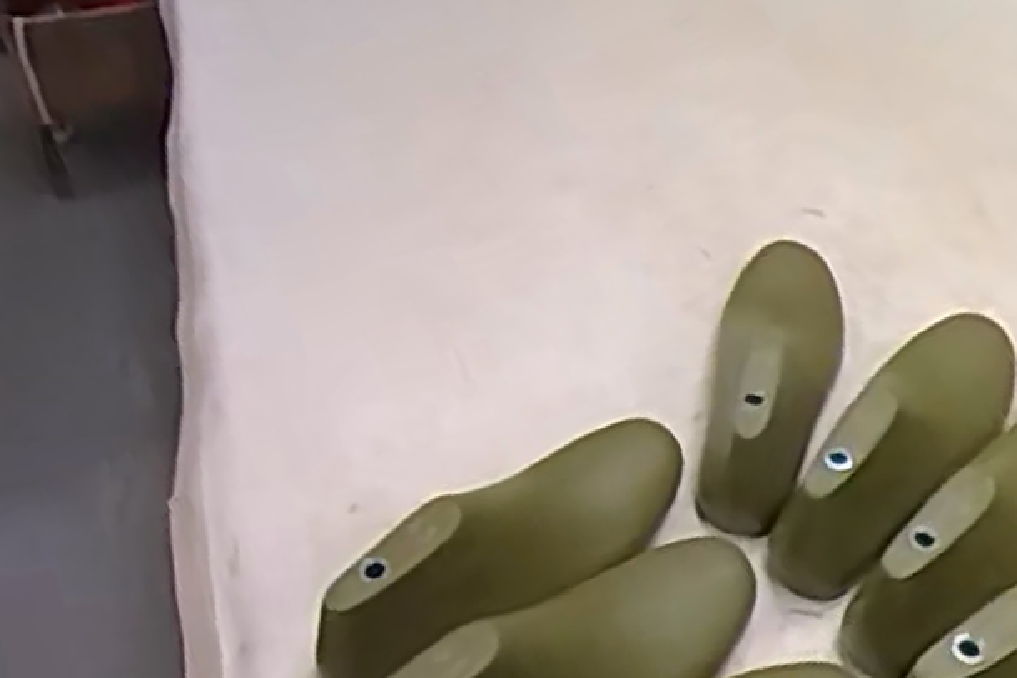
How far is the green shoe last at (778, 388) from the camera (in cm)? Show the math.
Edges: (803, 244), (730, 533)
Physical size ≈ 20.0 cm
Size in the image = √((803 − 730)² + (533 − 244)²) = 298 px
Focal length ≈ 1220 px
Distance from the camera = focal length × physical size ÷ size in the image = 1220 × 20.0 ÷ 298 = 81.9 cm
